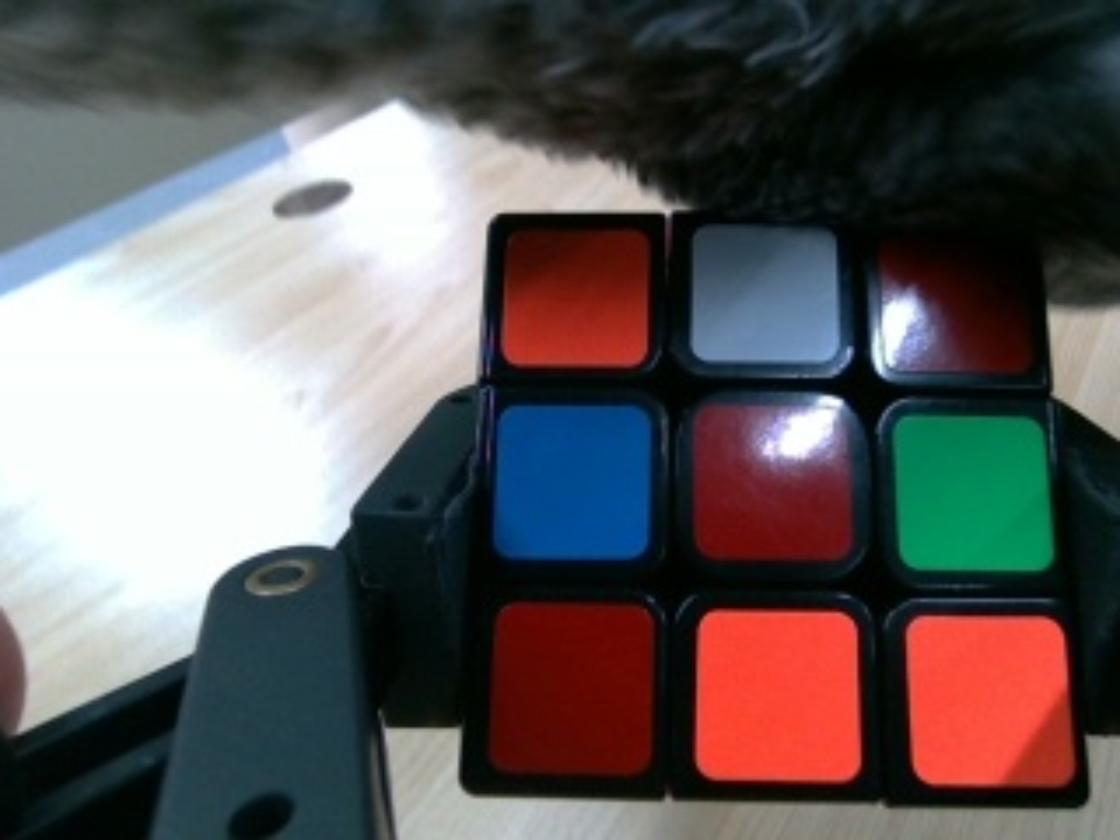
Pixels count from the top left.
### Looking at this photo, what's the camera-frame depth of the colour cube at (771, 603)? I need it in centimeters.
~7.6 centimeters

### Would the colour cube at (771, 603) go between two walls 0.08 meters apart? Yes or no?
yes

